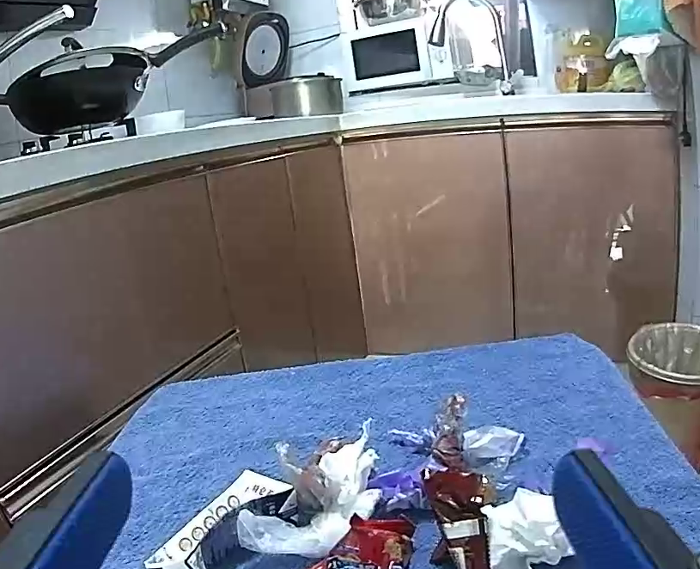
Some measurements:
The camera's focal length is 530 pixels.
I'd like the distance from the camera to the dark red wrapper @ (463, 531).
0.294 m.
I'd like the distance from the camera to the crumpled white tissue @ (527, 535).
0.292 m.
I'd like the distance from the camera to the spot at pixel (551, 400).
0.518 m.
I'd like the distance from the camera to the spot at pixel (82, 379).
0.661 m.
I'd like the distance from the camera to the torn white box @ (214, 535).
0.332 m.
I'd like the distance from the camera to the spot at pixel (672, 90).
0.944 m.
